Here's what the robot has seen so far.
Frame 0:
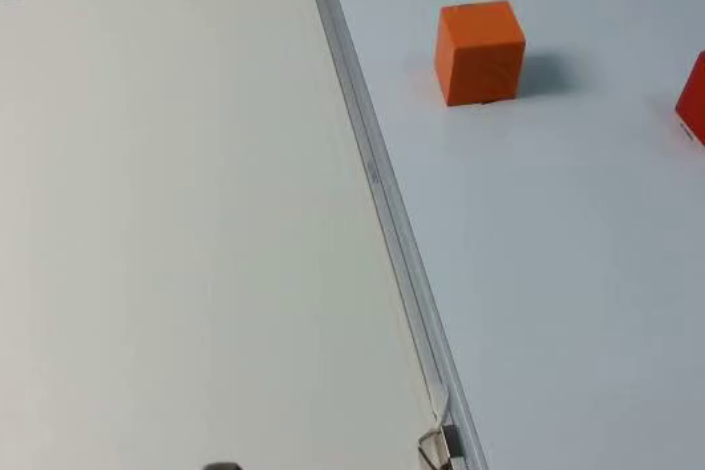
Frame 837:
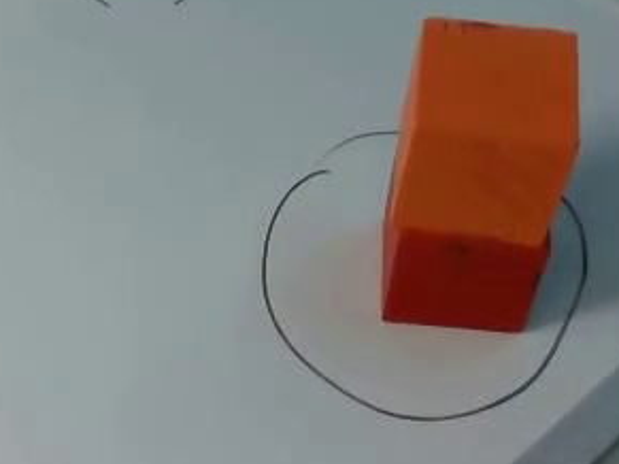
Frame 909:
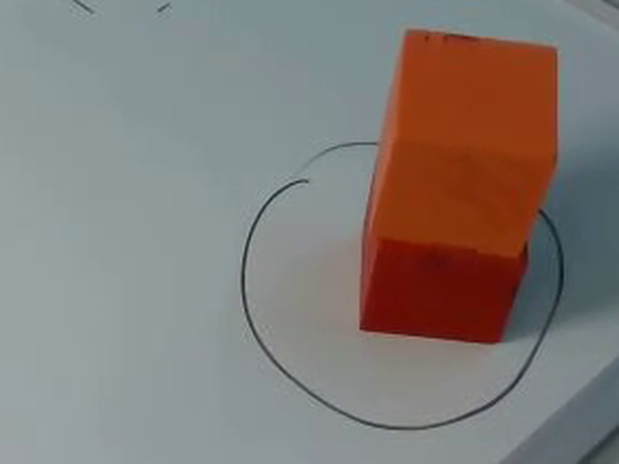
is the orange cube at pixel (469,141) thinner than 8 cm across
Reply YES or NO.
YES.

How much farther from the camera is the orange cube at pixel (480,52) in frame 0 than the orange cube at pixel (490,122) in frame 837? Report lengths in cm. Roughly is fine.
15 cm.

